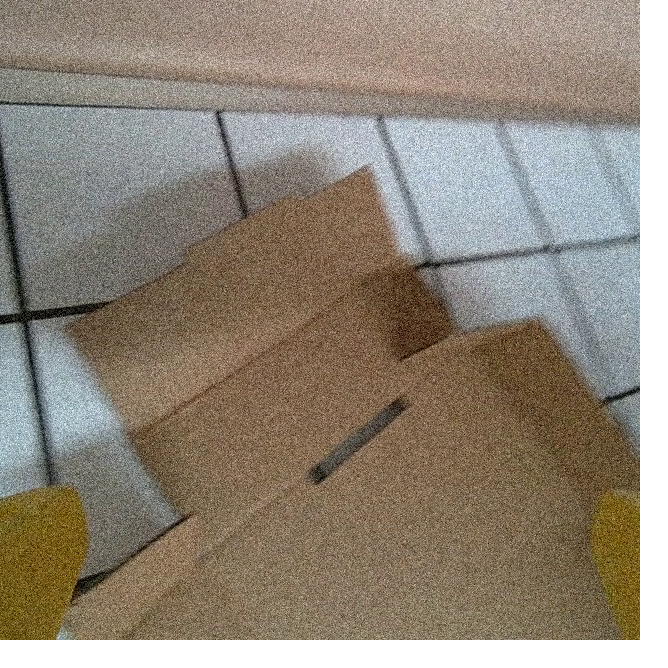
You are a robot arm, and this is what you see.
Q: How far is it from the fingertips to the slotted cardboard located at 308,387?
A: 0.146 m
